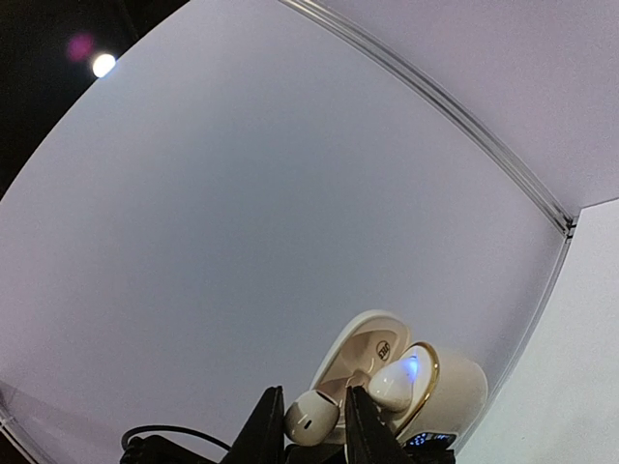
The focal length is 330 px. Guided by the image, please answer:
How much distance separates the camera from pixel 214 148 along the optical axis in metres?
0.516

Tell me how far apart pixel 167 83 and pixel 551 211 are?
0.814 m

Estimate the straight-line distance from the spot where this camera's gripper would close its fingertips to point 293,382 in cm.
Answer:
42.6

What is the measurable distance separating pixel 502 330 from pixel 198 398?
55.4cm

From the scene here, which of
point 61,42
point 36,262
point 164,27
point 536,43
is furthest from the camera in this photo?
point 61,42

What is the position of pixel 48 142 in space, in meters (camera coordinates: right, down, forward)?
(-0.488, -0.165, 0.464)

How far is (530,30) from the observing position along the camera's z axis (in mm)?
342

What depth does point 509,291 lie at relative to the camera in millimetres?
555

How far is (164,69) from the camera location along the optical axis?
523 mm

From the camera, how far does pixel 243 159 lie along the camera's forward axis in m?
0.521

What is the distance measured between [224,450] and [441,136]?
0.679 meters

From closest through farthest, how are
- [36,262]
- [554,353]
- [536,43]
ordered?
[536,43]
[554,353]
[36,262]

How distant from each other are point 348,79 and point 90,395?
0.727 meters

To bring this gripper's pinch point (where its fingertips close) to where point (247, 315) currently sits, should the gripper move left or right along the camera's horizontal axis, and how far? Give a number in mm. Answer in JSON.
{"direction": "left", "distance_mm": 98}

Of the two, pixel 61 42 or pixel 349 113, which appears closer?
pixel 349 113

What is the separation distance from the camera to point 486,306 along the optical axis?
543 mm

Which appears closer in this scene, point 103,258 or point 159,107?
point 103,258

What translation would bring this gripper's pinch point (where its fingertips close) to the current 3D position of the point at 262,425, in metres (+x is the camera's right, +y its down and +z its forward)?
(-0.013, -0.006, -0.023)

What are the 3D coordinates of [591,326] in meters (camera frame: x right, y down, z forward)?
(0.423, 0.144, 0.358)

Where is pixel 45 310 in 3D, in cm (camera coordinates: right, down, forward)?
(-45.1, 13.6, 42.4)

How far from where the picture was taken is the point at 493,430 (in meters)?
0.399

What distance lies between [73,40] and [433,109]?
223.7 centimetres

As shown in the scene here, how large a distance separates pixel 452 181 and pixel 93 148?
65.2 cm

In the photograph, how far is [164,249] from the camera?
1.570ft

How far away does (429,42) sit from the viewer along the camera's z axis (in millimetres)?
491

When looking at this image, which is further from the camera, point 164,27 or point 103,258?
point 164,27

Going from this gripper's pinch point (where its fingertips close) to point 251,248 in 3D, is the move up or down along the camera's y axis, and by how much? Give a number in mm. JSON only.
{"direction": "up", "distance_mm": 25}
